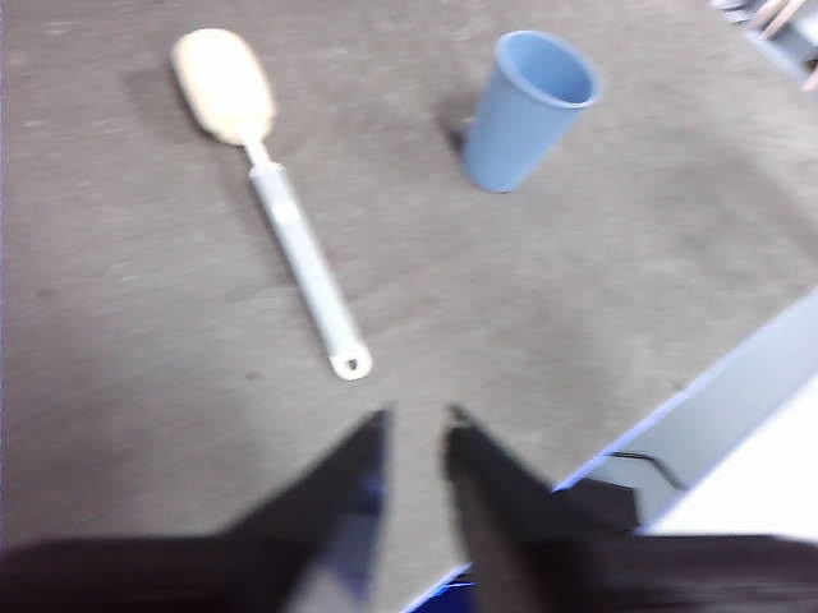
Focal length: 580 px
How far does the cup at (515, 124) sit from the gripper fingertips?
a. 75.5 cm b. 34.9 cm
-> b
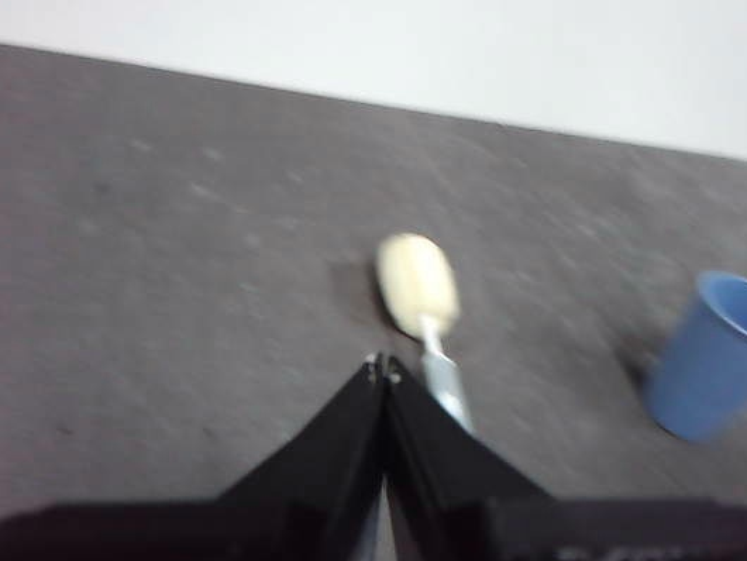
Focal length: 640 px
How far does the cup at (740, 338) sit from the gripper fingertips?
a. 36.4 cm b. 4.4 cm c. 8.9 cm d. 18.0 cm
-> a
